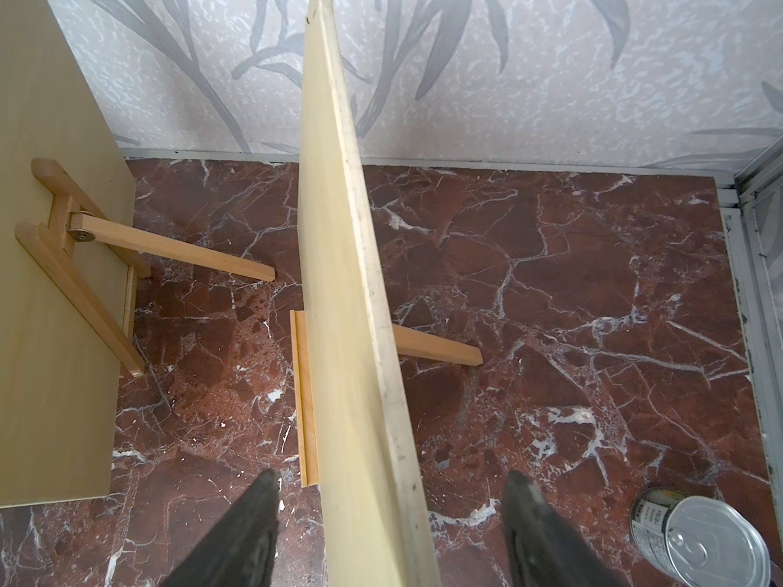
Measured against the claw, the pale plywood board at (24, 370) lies left.
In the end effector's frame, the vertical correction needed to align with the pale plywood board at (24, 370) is 3.5 in down.
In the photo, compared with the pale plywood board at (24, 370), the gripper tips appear lower.
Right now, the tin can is 14.3 in from the gripper tips.
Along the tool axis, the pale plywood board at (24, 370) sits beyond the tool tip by 6.2 in.
